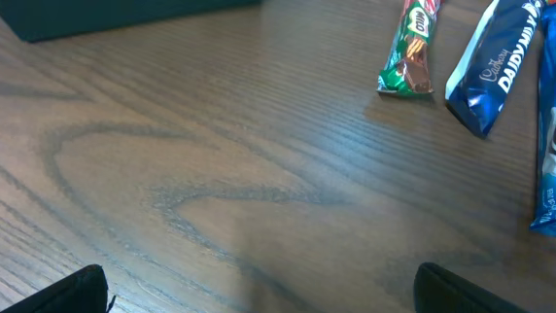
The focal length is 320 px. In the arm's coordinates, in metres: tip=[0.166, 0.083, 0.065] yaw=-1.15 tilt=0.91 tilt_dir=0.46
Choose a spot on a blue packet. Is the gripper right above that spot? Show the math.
Blue packet: pixel (479, 83)
Spot straight below the gripper: (263, 309)
Offset right in the image ≈ 0.132 m
Offset up in the image ≈ 0.123 m
Image right, in the arm's axes = (cos(yaw), sin(yaw)) = (cos(-1.15), sin(-1.15)) = (0.408, -0.913)
Image up, in the arm's axes = (-sin(yaw), cos(yaw)) = (0.913, 0.408)
Move = offset right · image right + offset up · image up = 0.132 · (0.408, -0.913) + 0.123 · (0.913, 0.408) = (0.166, -0.070) m
Target = tip + move = (0.166, 0.083) + (0.166, -0.070) = (0.332, 0.013) m
Length of the move = √(0.166² + (-0.070)²) = 0.180 m
Lined up (within 0.02 m)? 0.180 ≥ 0.02, so no
